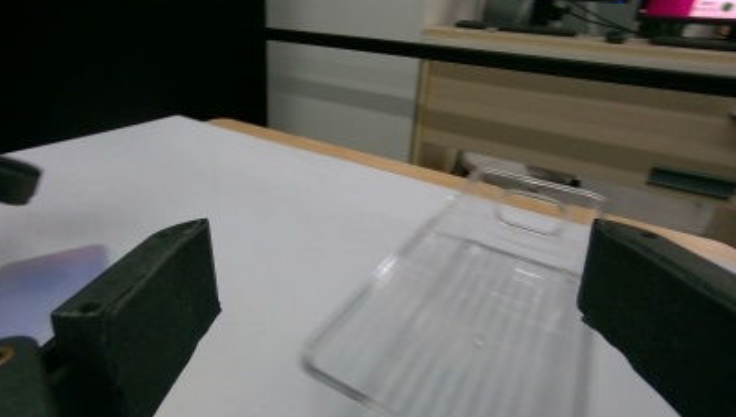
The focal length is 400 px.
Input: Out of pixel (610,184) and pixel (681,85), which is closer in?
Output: pixel (681,85)
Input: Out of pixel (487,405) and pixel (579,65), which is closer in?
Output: pixel (487,405)
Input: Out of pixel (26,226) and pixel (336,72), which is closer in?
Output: pixel (26,226)
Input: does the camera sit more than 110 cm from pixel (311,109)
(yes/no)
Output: yes
